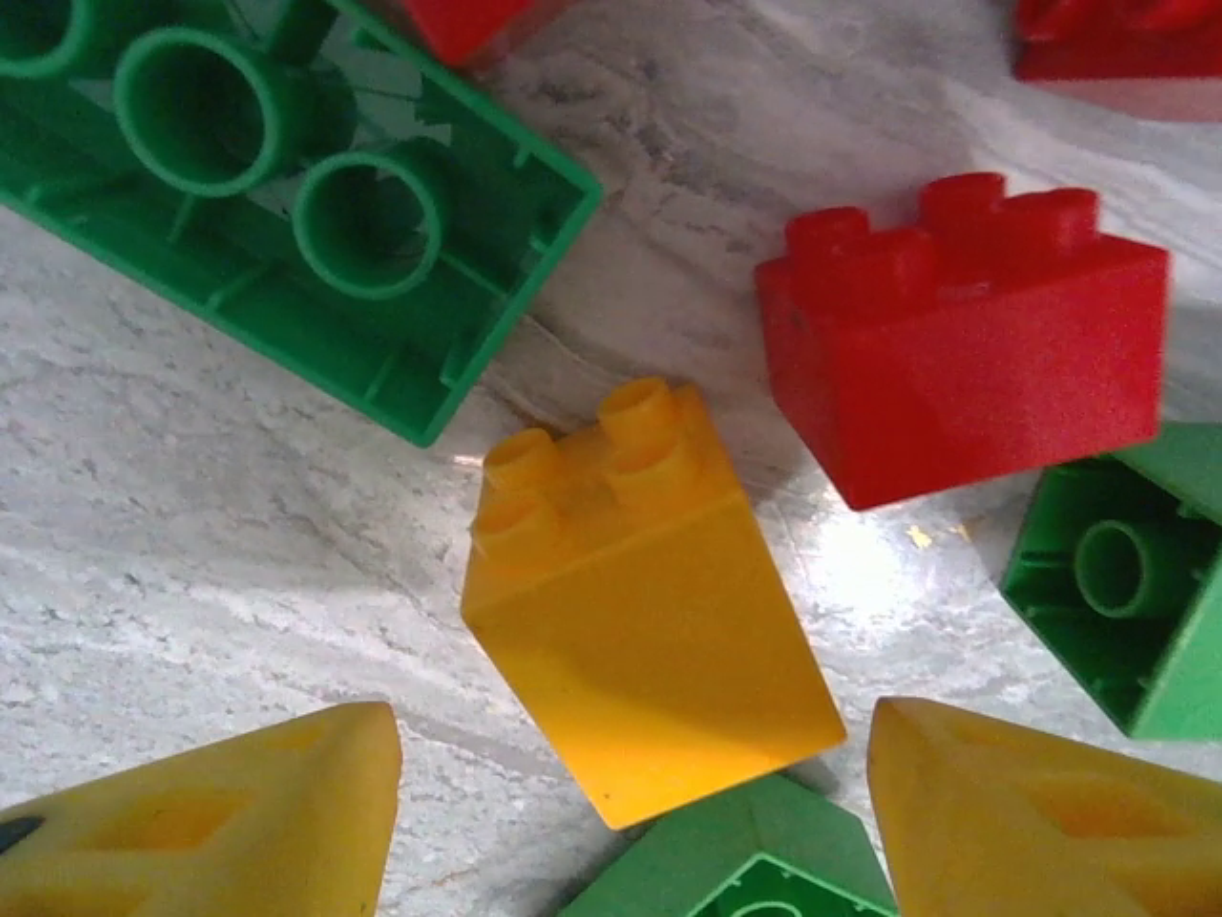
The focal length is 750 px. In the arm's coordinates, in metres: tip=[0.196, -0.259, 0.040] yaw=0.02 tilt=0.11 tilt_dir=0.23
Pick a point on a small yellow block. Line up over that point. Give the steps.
Small yellow block: pixel (625, 600)
Spot straight below the gripper: (630, 741)
Gap right in the picture ≈ -0.001 m
Gap up in the picture ≈ 0.025 m
Picture right, in the arm's axes = (cos(yaw), sin(yaw)) = (cos(0.02), sin(0.02)) = (1.000, 0.020)
Picture up, in the arm's axes = (-sin(yaw), cos(yaw)) = (-0.020, 1.000)
Move = gap right × picture right + gap up × picture up = -0.001 × (1.000, 0.020) + 0.025 × (-0.020, 1.000) = (-0.002, 0.025) m
New position = tip + move = (0.196, -0.259) + (-0.002, 0.025) = (0.194, -0.234) m
Length of the move = √((-0.002)² + 0.025²) = 0.025 m
Lined up to begin with (within 0.02 m)? 0.025 ≥ 0.02, so no
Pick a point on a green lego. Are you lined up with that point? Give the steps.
Green lego: pixel (270, 161)
Spot straight below the gripper: (630, 741)
Gap right in the picture ≈ -0.032 m
Gap up in the picture ≈ 0.068 m
Picture right, in the arm's axes = (cos(yaw), sin(yaw)) = (cos(0.02), sin(0.02)) = (1.000, 0.020)
Picture up, in the arm's axes = (-sin(yaw), cos(yaw)) = (-0.020, 1.000)
Move = gap right × picture right + gap up × picture up = -0.032 × (1.000, 0.020) + 0.068 × (-0.020, 1.000) = (-0.033, 0.067) m
New position = tip + move = (0.196, -0.259) + (-0.033, 0.067) = (0.163, -0.192) m
Length of the move = √((-0.033)² + 0.067²) = 0.075 m
Lined up (within 0.02 m)? 0.075 ≥ 0.02, so no
